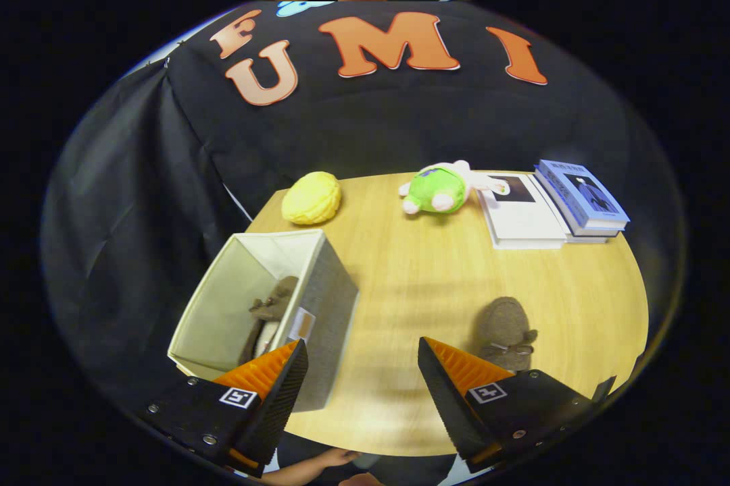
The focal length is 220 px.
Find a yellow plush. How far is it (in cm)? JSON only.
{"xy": [312, 196], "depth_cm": 51.5}
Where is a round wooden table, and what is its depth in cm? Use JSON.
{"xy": [436, 270], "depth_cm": 39.4}
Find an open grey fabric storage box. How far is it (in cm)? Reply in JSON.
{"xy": [328, 296], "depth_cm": 27.8}
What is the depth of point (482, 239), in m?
0.406
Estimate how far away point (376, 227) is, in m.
0.521
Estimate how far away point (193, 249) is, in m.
0.782
